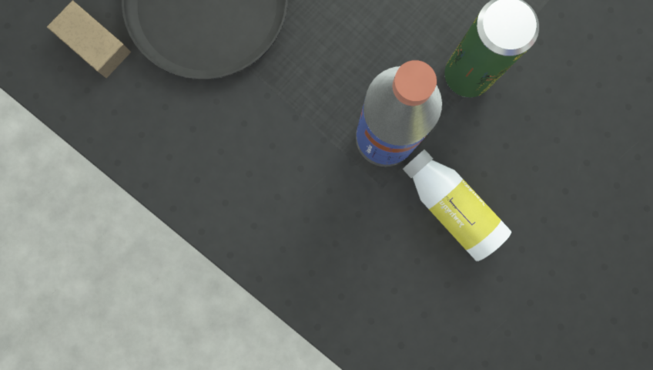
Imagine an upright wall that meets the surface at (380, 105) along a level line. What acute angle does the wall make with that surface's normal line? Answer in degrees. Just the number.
64
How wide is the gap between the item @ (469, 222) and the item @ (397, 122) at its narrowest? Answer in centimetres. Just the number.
0.6
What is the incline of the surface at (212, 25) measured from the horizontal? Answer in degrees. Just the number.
0
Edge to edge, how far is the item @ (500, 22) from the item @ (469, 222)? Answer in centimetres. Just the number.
7.6
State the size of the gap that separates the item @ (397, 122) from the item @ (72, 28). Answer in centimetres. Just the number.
26.3
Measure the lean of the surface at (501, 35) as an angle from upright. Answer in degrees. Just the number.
90
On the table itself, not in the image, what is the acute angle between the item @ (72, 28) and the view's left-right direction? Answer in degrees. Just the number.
41
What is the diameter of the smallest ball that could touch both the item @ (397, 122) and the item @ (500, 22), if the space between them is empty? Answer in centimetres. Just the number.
5.7
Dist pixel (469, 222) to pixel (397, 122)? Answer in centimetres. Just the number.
15.8
